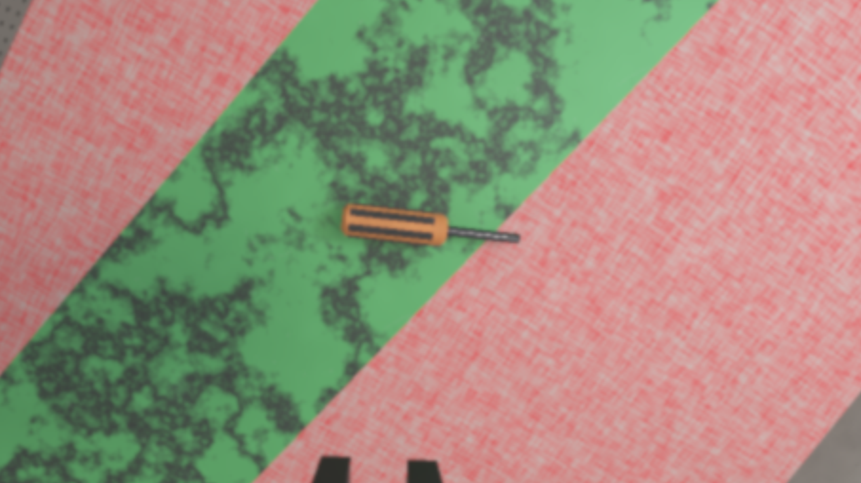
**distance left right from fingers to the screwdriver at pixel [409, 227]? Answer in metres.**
right by 0.015

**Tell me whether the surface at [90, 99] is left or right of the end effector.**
left

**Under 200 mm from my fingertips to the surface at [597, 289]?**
no

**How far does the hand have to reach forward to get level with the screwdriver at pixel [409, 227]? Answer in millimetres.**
273

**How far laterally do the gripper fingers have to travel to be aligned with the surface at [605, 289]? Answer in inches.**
right by 6.7

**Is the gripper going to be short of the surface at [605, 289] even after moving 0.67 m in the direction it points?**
no

